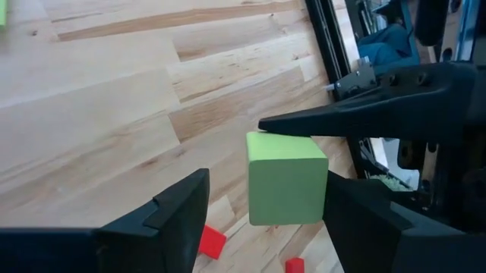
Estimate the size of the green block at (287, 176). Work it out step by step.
Actual span: about 4.1 cm
Edges: (286, 135), (289, 223)
Apparent span = sqrt((289 - 286)^2 + (223 - 135)^2) = 88 px
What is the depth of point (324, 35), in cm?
47.1
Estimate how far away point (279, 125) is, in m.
0.13
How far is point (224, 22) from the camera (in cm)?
33.8
